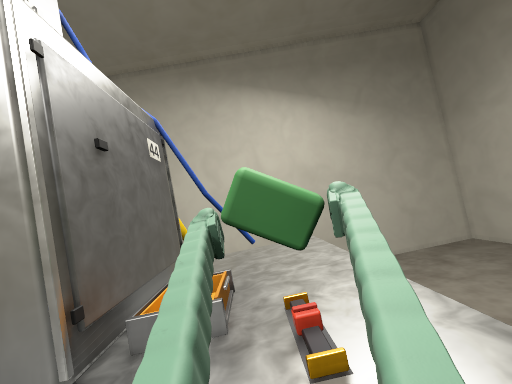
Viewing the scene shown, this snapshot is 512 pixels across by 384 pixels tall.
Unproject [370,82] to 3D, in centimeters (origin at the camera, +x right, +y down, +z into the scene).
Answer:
(164.1, -156.9, 342.1)

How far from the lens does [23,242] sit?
0.310 meters

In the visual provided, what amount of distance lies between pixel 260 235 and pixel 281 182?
2.03 inches

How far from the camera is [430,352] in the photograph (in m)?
0.062

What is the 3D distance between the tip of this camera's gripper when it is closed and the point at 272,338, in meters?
0.220

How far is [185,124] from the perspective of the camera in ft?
10.848

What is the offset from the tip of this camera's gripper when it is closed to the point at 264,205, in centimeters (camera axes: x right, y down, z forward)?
(-1.0, -1.1, -2.4)

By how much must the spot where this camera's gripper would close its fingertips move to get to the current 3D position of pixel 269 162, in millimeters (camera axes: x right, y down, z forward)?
(170, -432, 3077)

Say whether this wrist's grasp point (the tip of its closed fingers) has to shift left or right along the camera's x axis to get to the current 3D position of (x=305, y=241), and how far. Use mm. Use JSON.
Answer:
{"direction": "right", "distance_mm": 27}

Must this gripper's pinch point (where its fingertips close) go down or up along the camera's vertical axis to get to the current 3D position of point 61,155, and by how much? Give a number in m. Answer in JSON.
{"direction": "up", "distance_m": 0.080}

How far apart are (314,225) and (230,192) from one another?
3.14 inches

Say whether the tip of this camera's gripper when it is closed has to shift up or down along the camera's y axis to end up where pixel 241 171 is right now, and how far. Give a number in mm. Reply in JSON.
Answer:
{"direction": "up", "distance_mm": 41}

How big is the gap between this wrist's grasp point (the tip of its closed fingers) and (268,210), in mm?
25

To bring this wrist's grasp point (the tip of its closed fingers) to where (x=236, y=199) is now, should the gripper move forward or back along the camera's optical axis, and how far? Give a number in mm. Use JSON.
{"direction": "back", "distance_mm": 23}

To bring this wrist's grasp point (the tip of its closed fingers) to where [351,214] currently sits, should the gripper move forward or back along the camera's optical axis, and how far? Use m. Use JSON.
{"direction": "back", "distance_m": 0.074}

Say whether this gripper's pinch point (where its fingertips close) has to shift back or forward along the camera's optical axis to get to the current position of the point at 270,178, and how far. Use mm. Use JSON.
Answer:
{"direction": "back", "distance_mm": 22}

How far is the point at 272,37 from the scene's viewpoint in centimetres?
320.2

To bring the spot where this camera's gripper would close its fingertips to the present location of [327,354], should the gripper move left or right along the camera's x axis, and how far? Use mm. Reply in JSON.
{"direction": "right", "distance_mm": 59}

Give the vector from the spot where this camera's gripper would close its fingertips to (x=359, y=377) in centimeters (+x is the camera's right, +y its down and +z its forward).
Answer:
(8.9, 16.7, 1.2)
